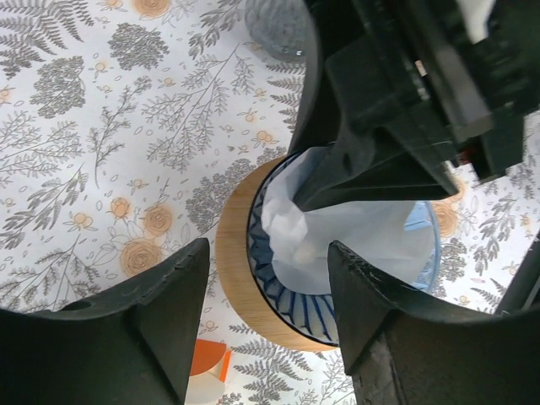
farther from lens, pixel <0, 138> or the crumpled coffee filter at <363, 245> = pixel <0, 138>
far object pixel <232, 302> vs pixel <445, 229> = pixel <445, 229>
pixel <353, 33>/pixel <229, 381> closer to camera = pixel <353, 33>
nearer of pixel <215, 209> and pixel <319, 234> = pixel <319, 234>
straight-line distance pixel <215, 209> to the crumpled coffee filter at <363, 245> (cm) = 19.4
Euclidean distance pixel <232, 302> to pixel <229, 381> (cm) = 16.8
